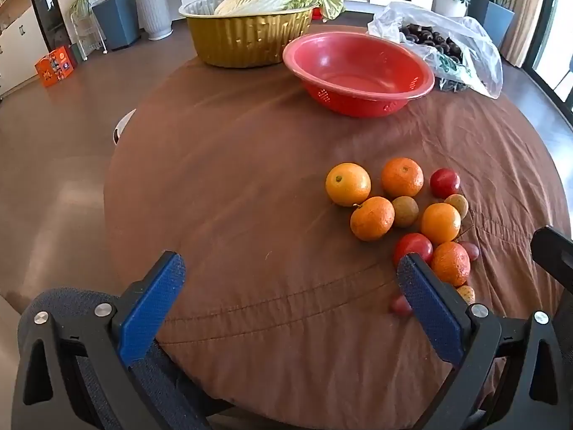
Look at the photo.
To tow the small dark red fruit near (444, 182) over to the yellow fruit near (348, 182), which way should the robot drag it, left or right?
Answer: left
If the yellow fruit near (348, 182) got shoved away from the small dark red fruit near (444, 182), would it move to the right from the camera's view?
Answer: no
